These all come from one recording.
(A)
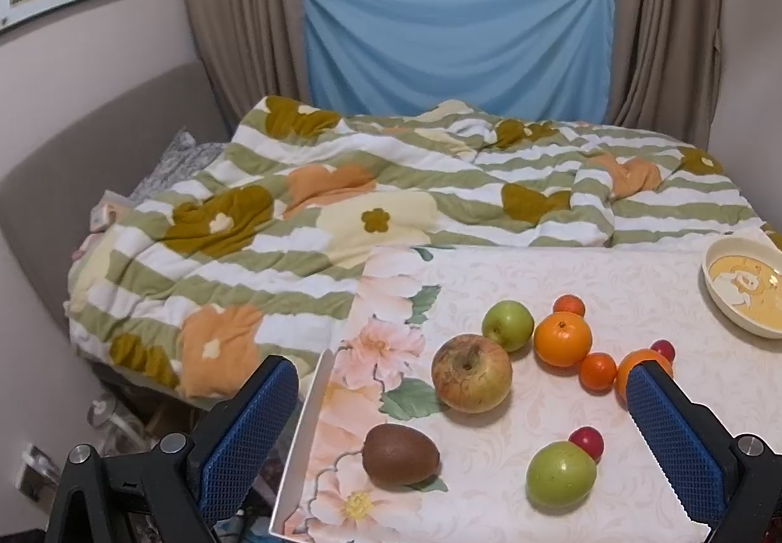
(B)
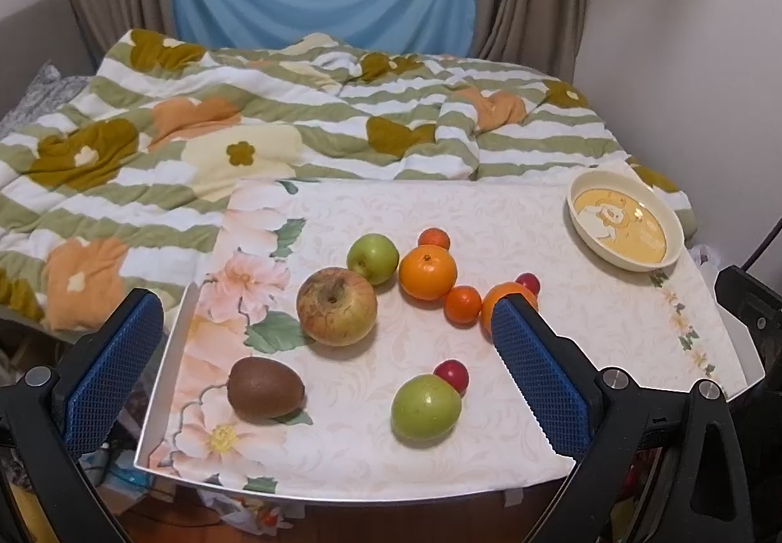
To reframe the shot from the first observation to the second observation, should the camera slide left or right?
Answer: right
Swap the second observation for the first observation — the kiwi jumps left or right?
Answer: right
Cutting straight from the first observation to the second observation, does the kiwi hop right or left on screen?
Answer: left
